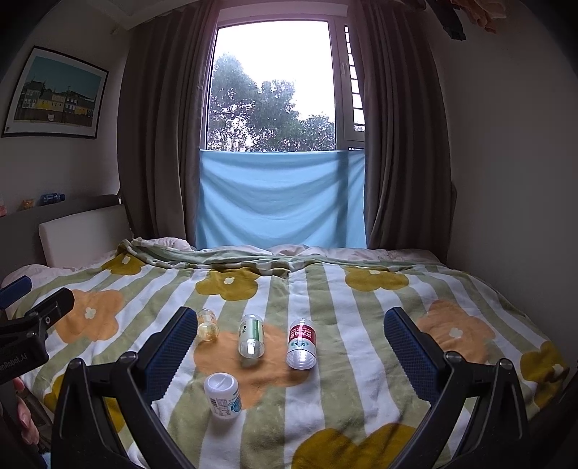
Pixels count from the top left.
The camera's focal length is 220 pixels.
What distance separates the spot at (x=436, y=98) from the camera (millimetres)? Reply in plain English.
The camera sees the spot at (x=436, y=98) at a depth of 958 mm.
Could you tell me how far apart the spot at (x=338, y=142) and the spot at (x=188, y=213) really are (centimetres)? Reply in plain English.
Straight-line distance, the spot at (x=338, y=142) to the spot at (x=188, y=213): 101.2 cm.
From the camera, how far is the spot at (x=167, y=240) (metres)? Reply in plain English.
The range from the camera to the spot at (x=167, y=240) is 0.983 m.
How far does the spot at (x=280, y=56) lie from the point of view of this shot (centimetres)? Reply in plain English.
The distance from the camera to the spot at (x=280, y=56) is 111.8 cm.
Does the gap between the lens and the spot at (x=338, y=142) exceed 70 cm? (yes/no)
yes
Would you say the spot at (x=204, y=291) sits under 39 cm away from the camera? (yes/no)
no
